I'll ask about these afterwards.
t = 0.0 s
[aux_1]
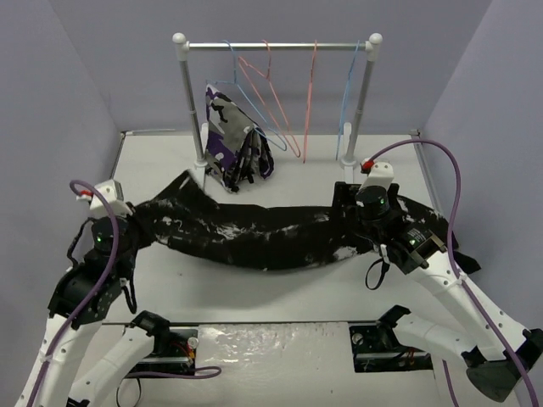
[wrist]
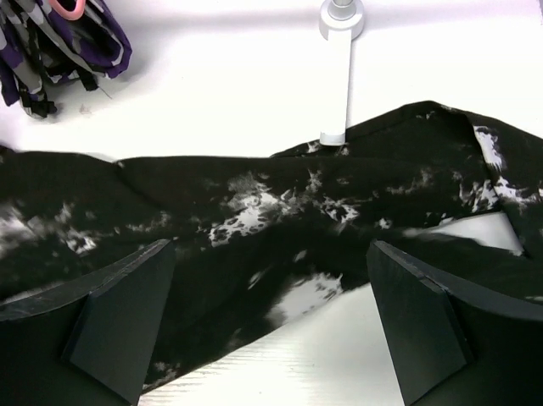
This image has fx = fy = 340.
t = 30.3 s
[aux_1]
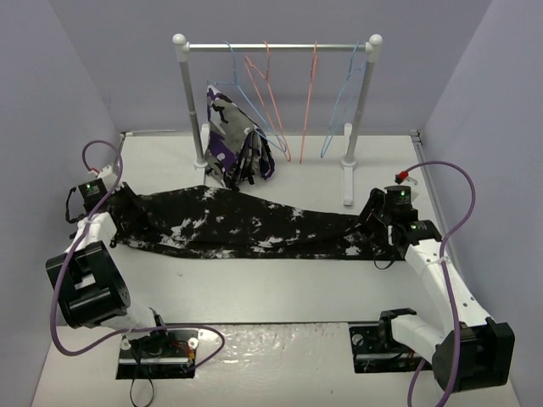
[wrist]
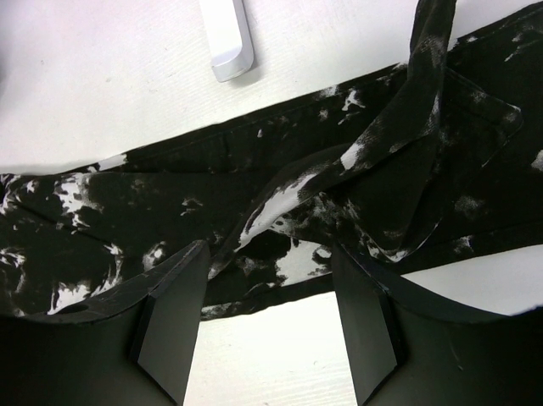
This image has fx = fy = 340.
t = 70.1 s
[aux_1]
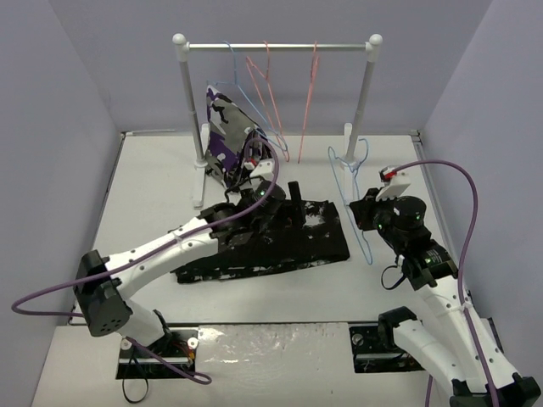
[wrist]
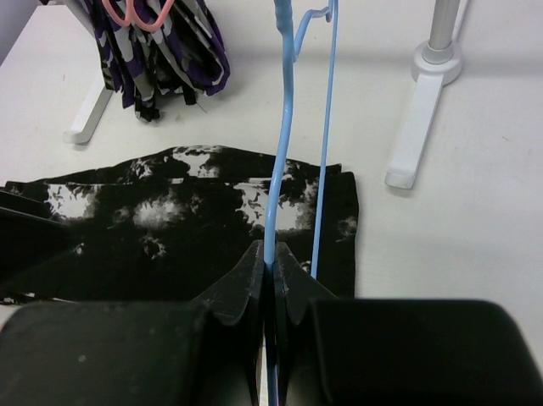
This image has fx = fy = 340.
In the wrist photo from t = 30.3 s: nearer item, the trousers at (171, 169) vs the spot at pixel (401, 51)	the spot at pixel (401, 51)
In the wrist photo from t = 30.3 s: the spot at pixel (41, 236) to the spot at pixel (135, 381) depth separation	26.5 cm
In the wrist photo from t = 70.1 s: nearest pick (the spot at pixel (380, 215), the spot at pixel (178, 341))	the spot at pixel (178, 341)
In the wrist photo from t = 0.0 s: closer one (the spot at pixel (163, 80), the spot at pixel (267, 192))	the spot at pixel (267, 192)
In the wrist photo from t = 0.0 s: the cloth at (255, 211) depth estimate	38.4 cm
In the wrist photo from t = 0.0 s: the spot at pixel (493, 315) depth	6.4 cm
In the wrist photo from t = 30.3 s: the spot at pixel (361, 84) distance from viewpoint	25.2 cm
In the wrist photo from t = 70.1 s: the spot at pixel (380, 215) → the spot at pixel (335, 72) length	22.4 cm
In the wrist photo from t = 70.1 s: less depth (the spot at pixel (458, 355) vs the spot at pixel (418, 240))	the spot at pixel (458, 355)
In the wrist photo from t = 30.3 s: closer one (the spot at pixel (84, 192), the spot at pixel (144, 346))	the spot at pixel (144, 346)
